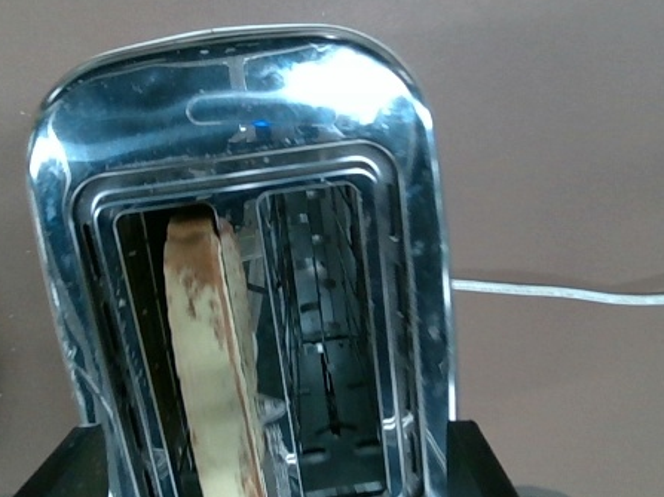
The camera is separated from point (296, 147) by 19.9 cm.
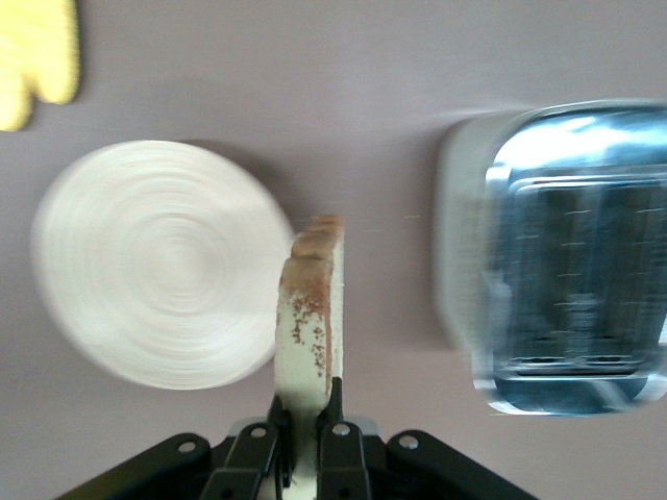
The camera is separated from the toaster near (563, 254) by 30.1 cm.
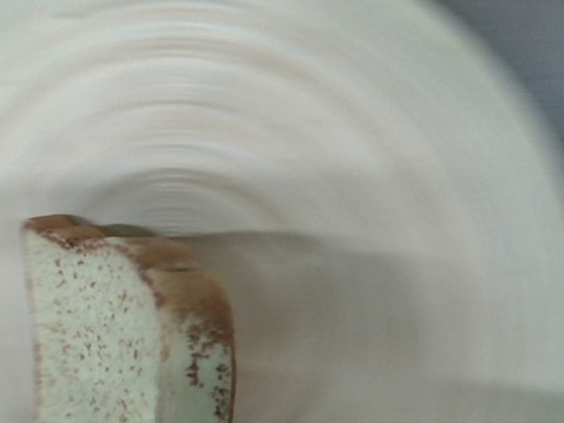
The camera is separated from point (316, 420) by 23.7 cm.
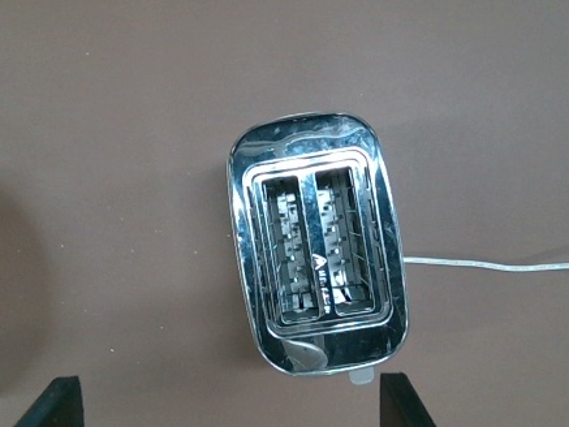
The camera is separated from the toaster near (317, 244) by 48.4 cm.
